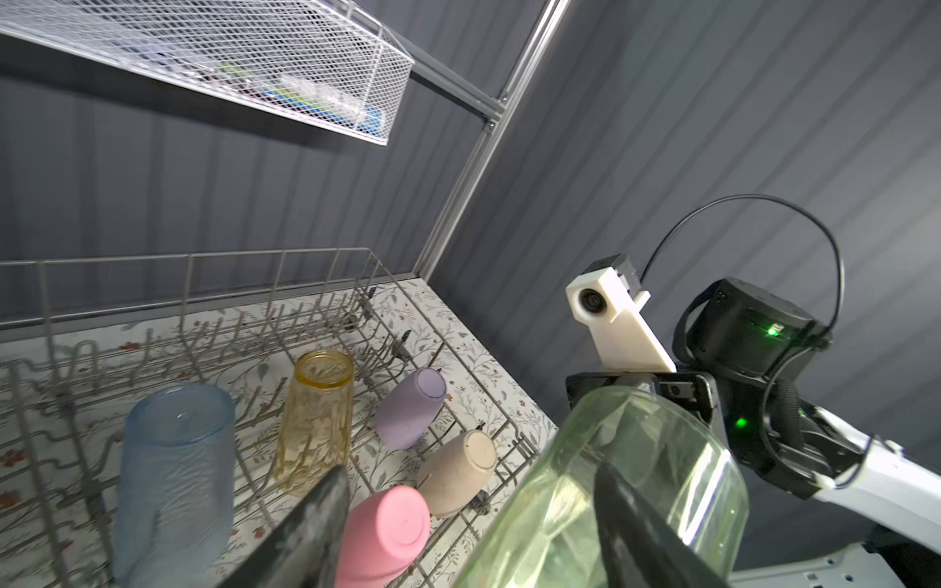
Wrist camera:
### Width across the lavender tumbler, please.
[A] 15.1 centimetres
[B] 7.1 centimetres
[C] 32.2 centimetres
[B]

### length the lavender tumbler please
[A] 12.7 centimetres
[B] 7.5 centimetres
[A]

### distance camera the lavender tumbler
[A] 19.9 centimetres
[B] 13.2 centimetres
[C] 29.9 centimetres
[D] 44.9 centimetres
[D]

